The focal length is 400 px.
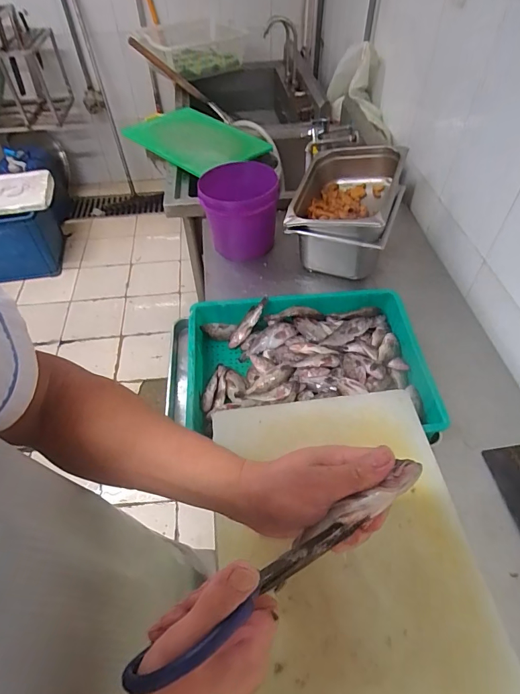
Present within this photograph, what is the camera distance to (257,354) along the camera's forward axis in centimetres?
95.8

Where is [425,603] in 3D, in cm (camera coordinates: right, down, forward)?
(23.5, 36.6, 53.6)

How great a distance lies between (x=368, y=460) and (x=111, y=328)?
2053mm

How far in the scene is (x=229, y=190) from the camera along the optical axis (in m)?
1.150

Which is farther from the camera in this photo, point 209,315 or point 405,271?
point 405,271

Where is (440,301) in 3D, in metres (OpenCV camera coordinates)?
(0.491, -0.118, 1.085)

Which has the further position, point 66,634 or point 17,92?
point 17,92

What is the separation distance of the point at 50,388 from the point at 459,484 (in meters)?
0.762

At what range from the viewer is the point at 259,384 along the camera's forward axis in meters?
0.883

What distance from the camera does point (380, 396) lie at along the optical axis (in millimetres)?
765

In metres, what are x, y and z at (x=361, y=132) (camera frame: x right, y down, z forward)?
(0.389, -0.806, 1.572)

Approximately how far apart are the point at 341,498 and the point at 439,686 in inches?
15.16

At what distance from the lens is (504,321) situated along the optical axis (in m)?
1.033

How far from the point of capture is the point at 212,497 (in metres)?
0.353

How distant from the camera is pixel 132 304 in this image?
2.336 meters

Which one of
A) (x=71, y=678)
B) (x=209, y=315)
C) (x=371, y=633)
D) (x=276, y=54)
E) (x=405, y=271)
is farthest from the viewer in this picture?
(x=276, y=54)

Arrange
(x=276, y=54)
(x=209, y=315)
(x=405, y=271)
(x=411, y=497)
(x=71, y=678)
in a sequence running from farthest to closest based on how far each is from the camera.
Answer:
(x=276, y=54) → (x=405, y=271) → (x=209, y=315) → (x=411, y=497) → (x=71, y=678)

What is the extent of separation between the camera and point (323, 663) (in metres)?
0.502

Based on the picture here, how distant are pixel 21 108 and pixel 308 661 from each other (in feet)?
9.457

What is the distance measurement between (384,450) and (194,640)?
0.623 ft

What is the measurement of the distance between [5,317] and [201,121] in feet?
5.379

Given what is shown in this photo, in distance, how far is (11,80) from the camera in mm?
2270

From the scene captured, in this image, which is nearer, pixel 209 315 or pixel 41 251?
pixel 209 315
